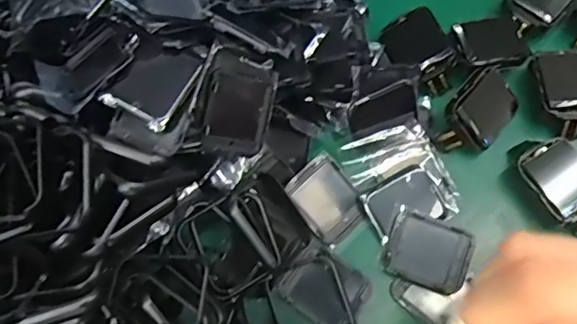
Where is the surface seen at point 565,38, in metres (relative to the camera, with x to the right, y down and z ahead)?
(0.160, -0.072, 0.301)

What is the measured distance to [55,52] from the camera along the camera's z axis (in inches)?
10.32

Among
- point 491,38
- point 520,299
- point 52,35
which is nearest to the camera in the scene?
point 520,299

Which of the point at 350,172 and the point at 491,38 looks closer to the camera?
the point at 350,172

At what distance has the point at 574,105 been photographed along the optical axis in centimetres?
27.5

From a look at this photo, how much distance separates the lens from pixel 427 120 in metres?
0.291

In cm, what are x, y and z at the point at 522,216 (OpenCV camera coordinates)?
(12.3, 2.9, 27.4)

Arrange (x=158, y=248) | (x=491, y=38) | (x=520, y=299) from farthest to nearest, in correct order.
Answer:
(x=491, y=38), (x=158, y=248), (x=520, y=299)

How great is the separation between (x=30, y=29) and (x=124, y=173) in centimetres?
9.3

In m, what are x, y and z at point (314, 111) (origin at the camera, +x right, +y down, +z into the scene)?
(0.014, -0.028, 0.291)

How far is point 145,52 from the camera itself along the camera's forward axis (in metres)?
0.243

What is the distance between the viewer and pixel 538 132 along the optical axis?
285 mm

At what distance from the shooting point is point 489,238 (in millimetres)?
267

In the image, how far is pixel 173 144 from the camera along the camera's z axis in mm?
247

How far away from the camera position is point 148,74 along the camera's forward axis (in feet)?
0.787

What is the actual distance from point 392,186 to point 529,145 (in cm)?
8.1

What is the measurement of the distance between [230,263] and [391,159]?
3.88 inches

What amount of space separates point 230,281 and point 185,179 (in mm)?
54

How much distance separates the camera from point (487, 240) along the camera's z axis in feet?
0.877

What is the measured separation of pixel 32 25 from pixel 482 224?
0.249 meters

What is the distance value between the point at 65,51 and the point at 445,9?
21.7cm

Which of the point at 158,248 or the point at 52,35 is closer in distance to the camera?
the point at 158,248

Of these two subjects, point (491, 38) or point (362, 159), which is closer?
point (362, 159)
